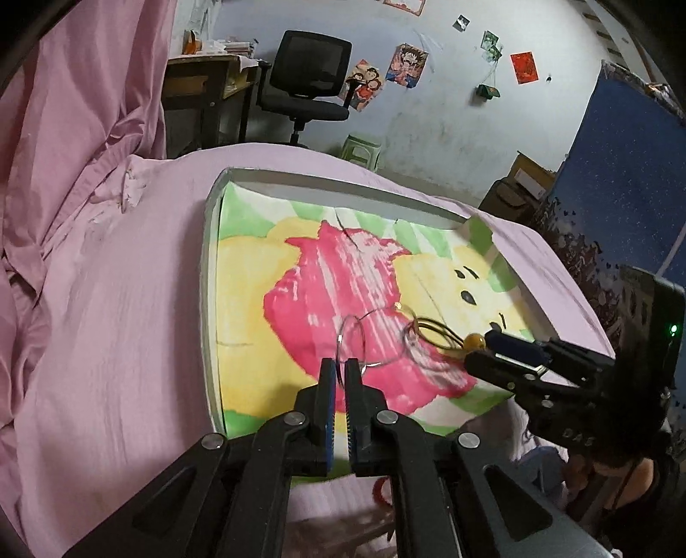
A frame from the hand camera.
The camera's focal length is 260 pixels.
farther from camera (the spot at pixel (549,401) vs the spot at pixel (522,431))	the spot at pixel (522,431)
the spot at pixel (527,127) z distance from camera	170.3 cm
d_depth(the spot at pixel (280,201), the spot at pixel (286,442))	17.9 cm
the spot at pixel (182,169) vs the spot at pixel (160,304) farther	the spot at pixel (182,169)
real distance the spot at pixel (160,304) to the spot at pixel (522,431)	30.1 cm
